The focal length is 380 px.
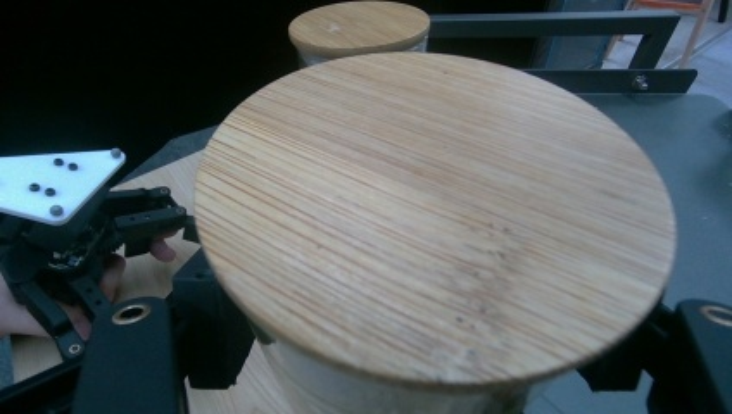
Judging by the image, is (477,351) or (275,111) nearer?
(477,351)

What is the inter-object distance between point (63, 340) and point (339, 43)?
0.21 meters

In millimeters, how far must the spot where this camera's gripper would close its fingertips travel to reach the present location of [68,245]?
197

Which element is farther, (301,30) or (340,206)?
(301,30)

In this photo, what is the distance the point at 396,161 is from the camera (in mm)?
76

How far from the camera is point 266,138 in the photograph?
0.08 m

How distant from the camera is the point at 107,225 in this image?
228 mm

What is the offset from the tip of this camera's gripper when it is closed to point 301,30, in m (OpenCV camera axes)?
(-0.037, -0.085, 0.052)

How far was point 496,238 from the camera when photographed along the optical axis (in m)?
0.06

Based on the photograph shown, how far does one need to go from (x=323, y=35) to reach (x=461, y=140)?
0.347 ft

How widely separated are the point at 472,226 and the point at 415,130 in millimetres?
28

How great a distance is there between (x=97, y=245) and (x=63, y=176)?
45 millimetres

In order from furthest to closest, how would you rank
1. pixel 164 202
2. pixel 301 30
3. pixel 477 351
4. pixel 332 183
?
pixel 164 202
pixel 301 30
pixel 332 183
pixel 477 351

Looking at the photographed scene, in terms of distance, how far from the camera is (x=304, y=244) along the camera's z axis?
0.206ft

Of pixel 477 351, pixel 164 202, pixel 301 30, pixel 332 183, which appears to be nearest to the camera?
pixel 477 351

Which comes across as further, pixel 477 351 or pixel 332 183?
pixel 332 183

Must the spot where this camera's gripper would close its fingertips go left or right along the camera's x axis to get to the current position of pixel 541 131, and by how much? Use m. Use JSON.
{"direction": "right", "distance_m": 0.029}

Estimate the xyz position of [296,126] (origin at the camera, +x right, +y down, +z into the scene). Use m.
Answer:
(-0.015, -0.018, 0.084)

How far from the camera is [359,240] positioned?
63 millimetres

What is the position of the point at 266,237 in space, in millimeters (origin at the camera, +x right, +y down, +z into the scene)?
(-17, 5, 64)

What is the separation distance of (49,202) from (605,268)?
0.769 ft

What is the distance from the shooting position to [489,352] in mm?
51

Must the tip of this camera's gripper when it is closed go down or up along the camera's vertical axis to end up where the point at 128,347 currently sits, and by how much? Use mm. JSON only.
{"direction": "down", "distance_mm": 18}

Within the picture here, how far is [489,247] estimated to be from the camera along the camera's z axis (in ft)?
0.20

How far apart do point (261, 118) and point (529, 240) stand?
0.203 ft

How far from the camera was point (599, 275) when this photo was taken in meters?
0.06

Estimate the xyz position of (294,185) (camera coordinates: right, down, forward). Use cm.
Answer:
(-1.4, -0.4, 7.2)
